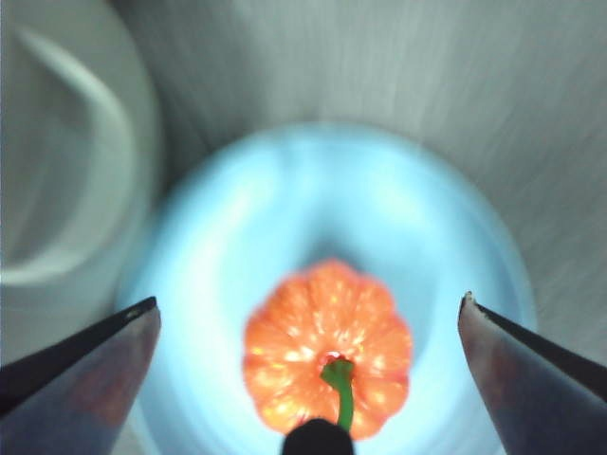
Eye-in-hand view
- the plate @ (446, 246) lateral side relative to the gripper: right
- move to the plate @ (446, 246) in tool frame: right 7.2 cm / down 2.1 cm / forward 9.4 cm
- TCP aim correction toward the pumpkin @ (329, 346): right 0.8 cm / down 3.6 cm
